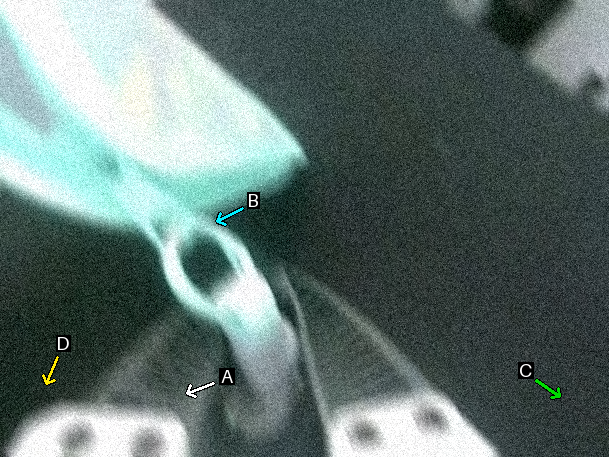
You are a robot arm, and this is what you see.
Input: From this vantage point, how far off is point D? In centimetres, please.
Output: Approximately 18.4 cm.
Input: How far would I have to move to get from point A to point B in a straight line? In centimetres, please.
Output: Approximately 16.0 cm.
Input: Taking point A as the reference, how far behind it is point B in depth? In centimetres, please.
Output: Approximately 15.4 cm.
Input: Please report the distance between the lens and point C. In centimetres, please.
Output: Approximately 24.9 cm.
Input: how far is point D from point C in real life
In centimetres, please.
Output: Approximately 26.7 cm.
